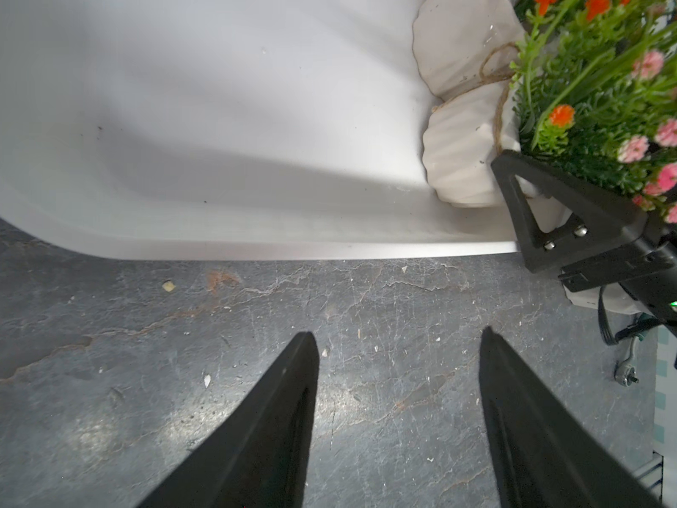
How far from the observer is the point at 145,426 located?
0.158 meters

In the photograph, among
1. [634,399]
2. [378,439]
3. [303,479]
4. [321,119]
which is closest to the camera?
[303,479]

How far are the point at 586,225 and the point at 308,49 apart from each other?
20.3cm

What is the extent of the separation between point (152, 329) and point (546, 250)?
247 mm

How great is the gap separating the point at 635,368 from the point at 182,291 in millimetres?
744

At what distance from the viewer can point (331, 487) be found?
0.728ft

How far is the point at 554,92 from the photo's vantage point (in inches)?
6.21

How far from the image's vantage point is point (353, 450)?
0.774 feet

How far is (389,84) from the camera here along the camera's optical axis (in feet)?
0.747

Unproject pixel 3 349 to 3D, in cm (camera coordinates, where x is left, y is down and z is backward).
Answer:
(15.0, 4.0, -12.9)

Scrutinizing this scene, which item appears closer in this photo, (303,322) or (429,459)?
(303,322)

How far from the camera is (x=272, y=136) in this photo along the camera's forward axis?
18.7 cm

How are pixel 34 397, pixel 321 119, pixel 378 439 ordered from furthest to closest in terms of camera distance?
pixel 378 439
pixel 321 119
pixel 34 397

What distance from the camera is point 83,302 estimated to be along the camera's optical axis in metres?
0.145

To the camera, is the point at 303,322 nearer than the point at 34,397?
No

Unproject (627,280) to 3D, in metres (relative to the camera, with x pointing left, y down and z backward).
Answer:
(-0.179, 0.016, -0.175)

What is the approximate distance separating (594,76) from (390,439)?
0.280 m

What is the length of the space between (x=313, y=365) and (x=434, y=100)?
9.42 inches

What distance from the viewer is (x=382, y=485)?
0.251 m

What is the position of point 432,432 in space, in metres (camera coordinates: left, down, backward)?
(-0.094, 0.168, -0.290)

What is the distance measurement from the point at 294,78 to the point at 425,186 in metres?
0.134

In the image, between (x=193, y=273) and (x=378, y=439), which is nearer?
(x=193, y=273)

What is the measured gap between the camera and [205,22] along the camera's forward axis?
0.160m
